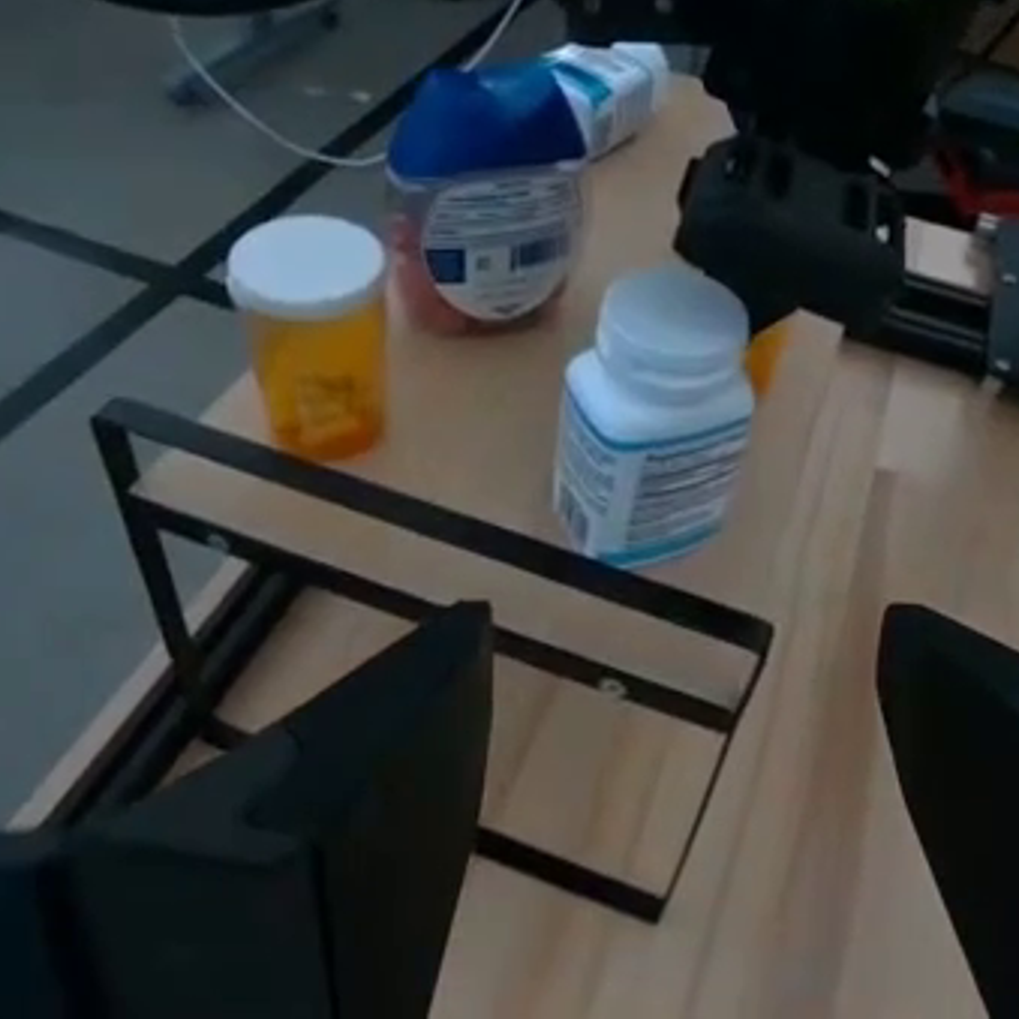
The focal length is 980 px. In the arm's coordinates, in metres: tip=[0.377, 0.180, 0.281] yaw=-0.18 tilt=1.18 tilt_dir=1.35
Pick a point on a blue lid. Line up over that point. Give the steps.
Blue lid: at (491, 118)
Spot straight below the gripper: below the image
Gap right in the image ≈ -0.045 m
Gap up in the image ≈ 0.249 m
Image right, in the arm's axes = (cos(yaw), sin(yaw)) = (cos(-0.18), sin(-0.18)) = (0.984, -0.179)
Image up, in the arm's axes = (-sin(yaw), cos(yaw)) = (0.179, 0.984)
Move = gap right · image right + gap up · image up = -0.045 · (0.984, -0.179) + 0.249 · (0.179, 0.984) = (0.000, 0.253) m
Goal = tip + move = (0.377, 0.180) + (0.000, 0.253) = (0.377, 0.433) m
Distance to move = √(0.000² + 0.253²) = 0.253 m
Lined up before moving (within 0.02 m)? 0.253 ≥ 0.02, so no
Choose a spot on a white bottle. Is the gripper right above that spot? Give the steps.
White bottle: at (656, 407)
Spot straight below the gripper: below the image
Gap right in the image ≈ 0.009 m
Gap up in the image ≈ 0.136 m
Image right, in the arm's axes = (cos(yaw), sin(yaw)) = (cos(-0.18), sin(-0.18)) = (0.984, -0.179)
Image up, in the arm's axes = (-sin(yaw), cos(yaw)) = (0.179, 0.984)
Move = gap right · image right + gap up · image up = 0.009 · (0.984, -0.179) + 0.136 · (0.179, 0.984) = (0.033, 0.132) m
Goal = tip + move = (0.377, 0.180) + (0.033, 0.132) = (0.410, 0.312) m
Distance to move = √(0.033² + 0.132²) = 0.136 m
Lined up (within 0.02 m)? 0.136 ≥ 0.02, so no
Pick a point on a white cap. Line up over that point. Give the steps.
White cap: at (311, 257)
Spot straight below the gripper: below the image
Gap right in the image ≈ -0.092 m
Gap up in the image ≈ 0.187 m
Image right, in the arm's axes = (cos(yaw), sin(yaw)) = (cos(-0.18), sin(-0.18)) = (0.984, -0.179)
Image up, in the arm's axes = (-sin(yaw), cos(yaw)) = (0.179, 0.984)
Move = gap right · image right + gap up · image up = -0.092 · (0.984, -0.179) + 0.187 · (0.179, 0.984) = (-0.057, 0.200) m
Goal = tip + move = (0.377, 0.180) + (-0.057, 0.200) = (0.320, 0.380) m
Distance to move = √((-0.057)² + 0.200²) = 0.208 m
Lined up before moving (within 0.02 m)? 0.208 ≥ 0.02, so no
